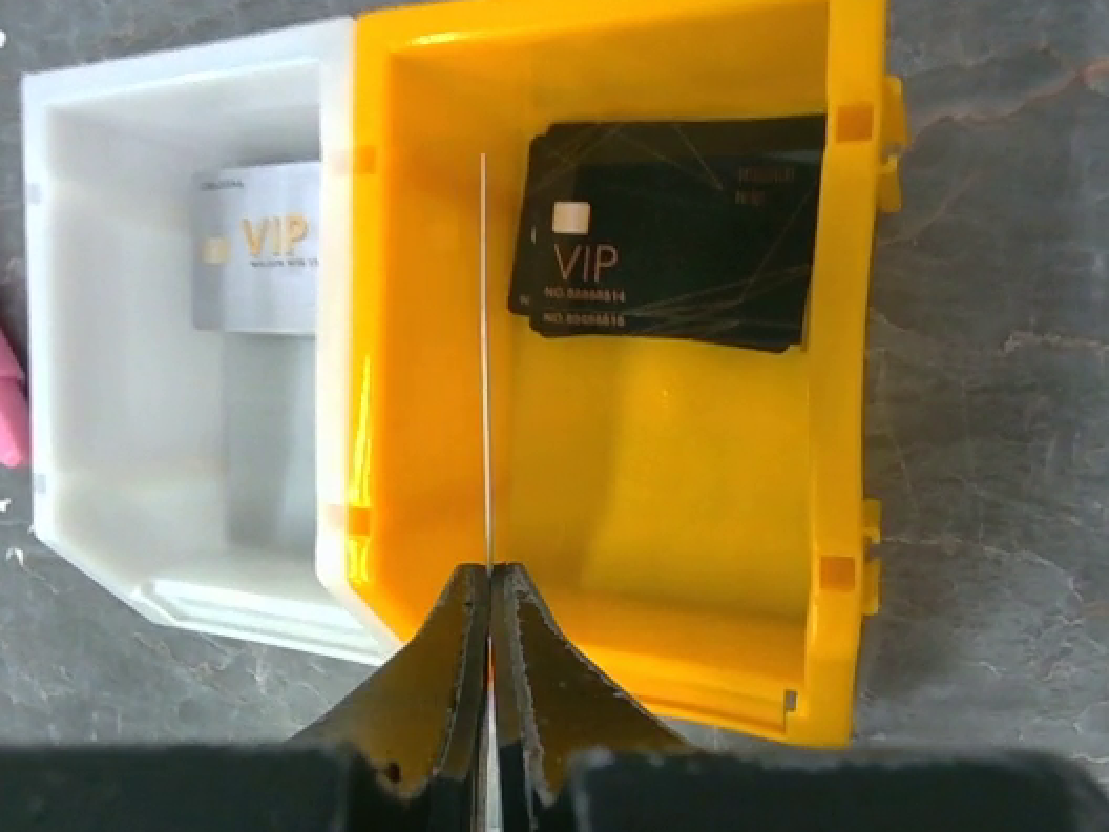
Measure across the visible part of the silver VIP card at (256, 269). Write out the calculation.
Real span: about 5.4 cm
Opposite edges: (256, 167), (256, 333)
Span in the image = 333 - 167 = 166 px
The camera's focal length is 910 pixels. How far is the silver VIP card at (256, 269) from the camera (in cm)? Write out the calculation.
Distance = focal length * real span / span in the image = 910 * 5.4 / 166 = 29.6 cm
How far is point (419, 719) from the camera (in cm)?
8.3
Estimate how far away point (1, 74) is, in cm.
38.9
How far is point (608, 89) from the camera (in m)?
0.23
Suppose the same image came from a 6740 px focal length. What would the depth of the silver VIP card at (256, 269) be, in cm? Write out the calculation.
Distance = focal length * real span / span in the image = 6740 * 5.4 / 166 = 219.3 cm
